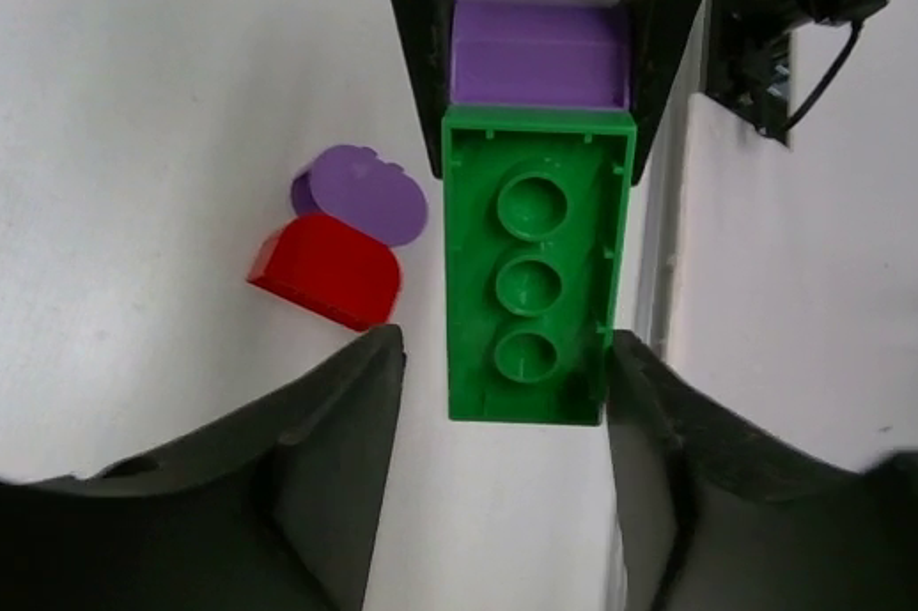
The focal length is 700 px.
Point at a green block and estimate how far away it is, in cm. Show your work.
Pixel: (536, 177)
Edges: (446, 262), (618, 269)
Size in pixels = √((618 - 446)² + (269 - 262)²) = 172 px
True size ≈ 3.2 cm
Distance = focal length · true size / size in pixels = 700 · 3.2 / 172 = 13.0 cm
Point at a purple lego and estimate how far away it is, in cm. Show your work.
Pixel: (348, 183)
Edges: (304, 171), (426, 213)
Size in pixels = √((426 - 304)² + (213 - 171)²) = 129 px
True size ≈ 6.3 cm
Distance = focal length · true size / size in pixels = 700 · 6.3 / 129 = 34.2 cm
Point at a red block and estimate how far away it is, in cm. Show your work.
Pixel: (316, 262)
Edges: (268, 239), (395, 299)
Size in pixels = √((395 - 268)² + (299 - 239)²) = 140 px
True size ≈ 6.5 cm
Distance = focal length · true size / size in pixels = 700 · 6.5 / 140 = 32.5 cm
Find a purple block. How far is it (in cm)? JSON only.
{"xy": [525, 50], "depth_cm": 12.2}
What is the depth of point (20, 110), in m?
0.286
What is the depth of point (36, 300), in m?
0.281
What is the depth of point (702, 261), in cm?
52.1
